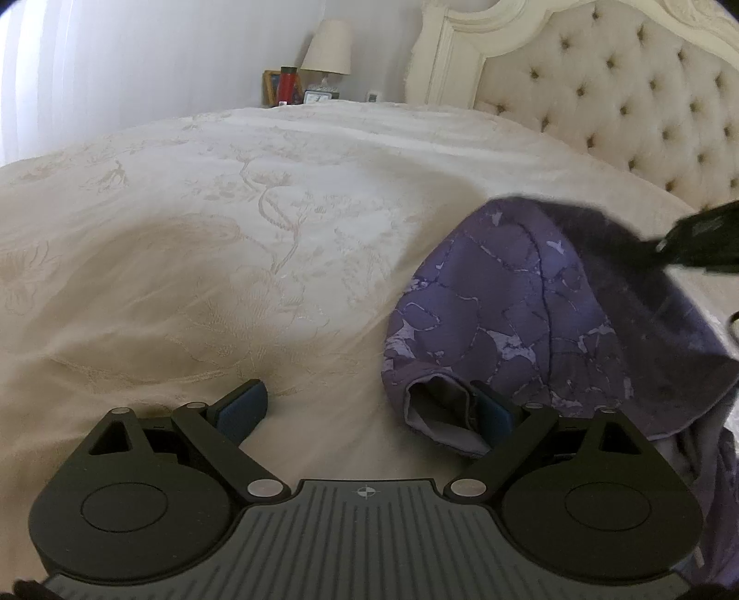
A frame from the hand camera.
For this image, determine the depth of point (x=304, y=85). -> 1.158 m.
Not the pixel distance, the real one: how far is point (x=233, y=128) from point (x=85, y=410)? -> 0.429 m.
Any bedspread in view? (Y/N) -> Y.
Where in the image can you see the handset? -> Handset not found.
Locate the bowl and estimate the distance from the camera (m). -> Bowl not found.
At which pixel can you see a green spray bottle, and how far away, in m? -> No green spray bottle in view.
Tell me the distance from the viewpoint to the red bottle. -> 1.018 m.
